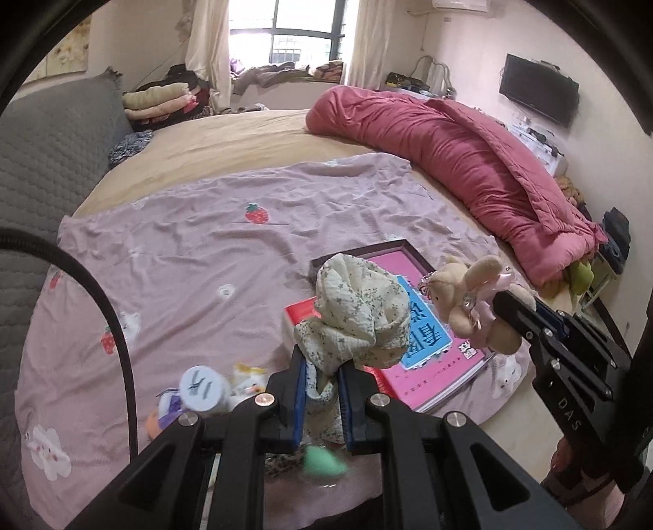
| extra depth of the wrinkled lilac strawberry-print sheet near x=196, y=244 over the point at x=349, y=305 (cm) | 36.8 |
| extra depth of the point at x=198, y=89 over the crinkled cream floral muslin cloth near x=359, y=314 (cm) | 144.9 |
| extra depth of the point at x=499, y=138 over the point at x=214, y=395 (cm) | 33.1 |
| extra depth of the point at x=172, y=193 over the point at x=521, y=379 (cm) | 22.3 |
